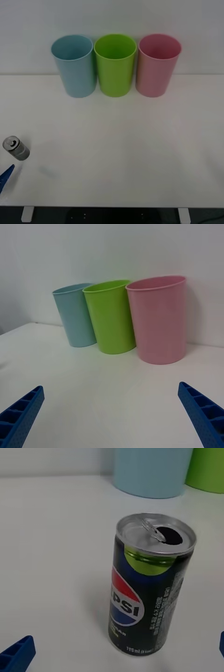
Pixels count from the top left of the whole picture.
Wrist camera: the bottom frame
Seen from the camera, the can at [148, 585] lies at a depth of 15.3 cm.
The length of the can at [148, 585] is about 11.0 cm.
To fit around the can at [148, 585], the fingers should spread 5.0 cm.
